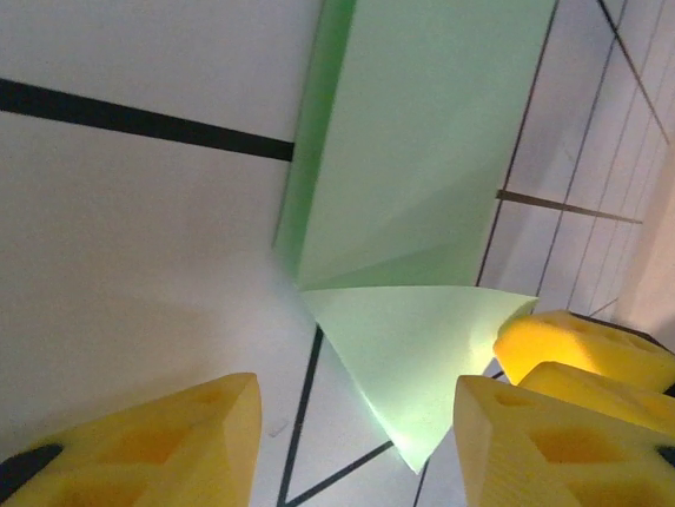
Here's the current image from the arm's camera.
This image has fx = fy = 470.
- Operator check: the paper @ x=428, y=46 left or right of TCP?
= right
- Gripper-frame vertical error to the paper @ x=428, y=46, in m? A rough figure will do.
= 0.06 up
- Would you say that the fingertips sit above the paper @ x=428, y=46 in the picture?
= no
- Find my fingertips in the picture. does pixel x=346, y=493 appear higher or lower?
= lower
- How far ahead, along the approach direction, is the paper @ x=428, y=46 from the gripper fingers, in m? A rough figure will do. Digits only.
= 0.06
